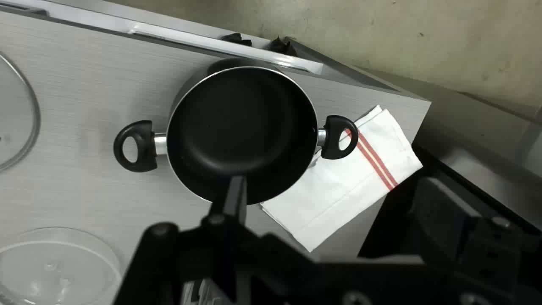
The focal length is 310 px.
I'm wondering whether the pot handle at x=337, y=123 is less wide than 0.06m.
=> No.
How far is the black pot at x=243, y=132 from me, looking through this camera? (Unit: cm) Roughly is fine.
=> Approx. 58cm.
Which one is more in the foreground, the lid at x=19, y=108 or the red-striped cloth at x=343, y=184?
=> The lid.
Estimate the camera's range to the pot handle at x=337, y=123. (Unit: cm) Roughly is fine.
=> Approx. 51cm.
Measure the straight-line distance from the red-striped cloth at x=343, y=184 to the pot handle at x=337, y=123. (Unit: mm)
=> Approx. 217mm.
